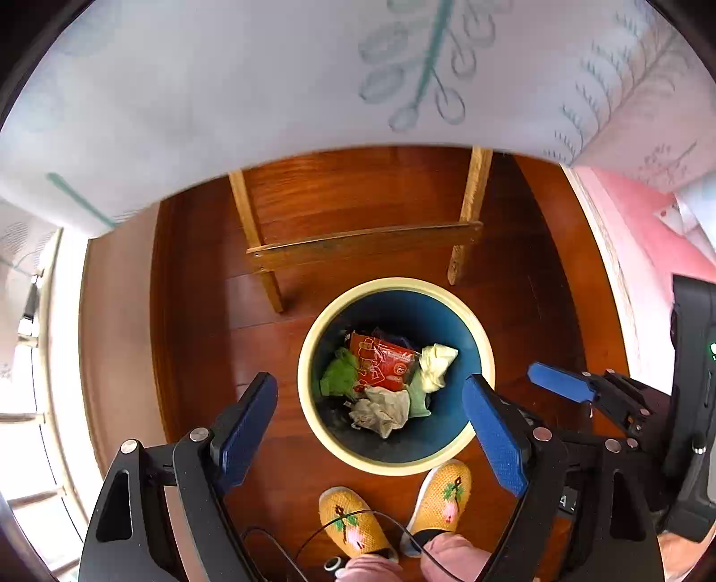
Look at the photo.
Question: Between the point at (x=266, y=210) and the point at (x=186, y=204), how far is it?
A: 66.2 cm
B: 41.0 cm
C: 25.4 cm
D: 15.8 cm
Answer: C

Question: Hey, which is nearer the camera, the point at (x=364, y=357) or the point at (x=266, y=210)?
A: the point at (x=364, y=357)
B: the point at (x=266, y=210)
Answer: A

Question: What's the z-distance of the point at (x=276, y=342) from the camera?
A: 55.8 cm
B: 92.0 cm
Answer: A

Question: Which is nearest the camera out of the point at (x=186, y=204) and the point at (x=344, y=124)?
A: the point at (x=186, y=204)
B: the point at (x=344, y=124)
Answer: B

